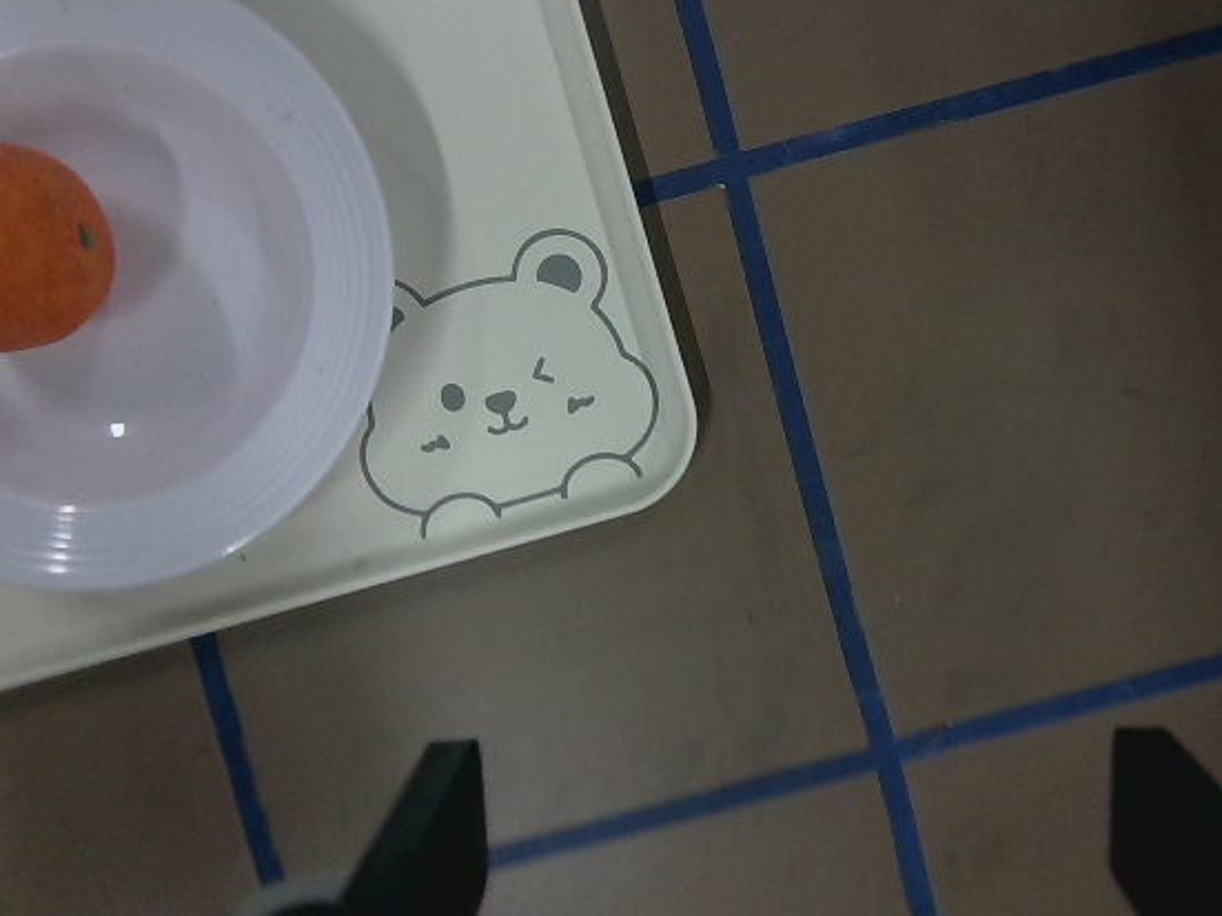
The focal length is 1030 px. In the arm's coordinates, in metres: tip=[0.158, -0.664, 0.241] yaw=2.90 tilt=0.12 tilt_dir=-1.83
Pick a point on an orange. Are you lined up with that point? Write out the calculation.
Orange: pixel (56, 240)
Where the gripper would land: (747, 549)
Error right in the picture ≈ -0.232 m
Error up in the picture ≈ 0.114 m
Picture right, in the arm's axes = (cos(yaw), sin(yaw)) = (cos(2.90), sin(2.90)) = (-0.971, 0.239)
Picture up, in the arm's axes = (-sin(yaw), cos(yaw)) = (-0.239, -0.971)
Move = error right × picture right + error up × picture up = -0.232 × (-0.971, 0.239) + 0.114 × (-0.239, -0.971) = (0.198, -0.166) m
New position = tip + move = (0.158, -0.664) + (0.198, -0.166) = (0.356, -0.830) m
Length of the move = √(0.198² + (-0.166)²) = 0.258 m
Lined up (within 0.02 m)? 0.258 ≥ 0.02, so no
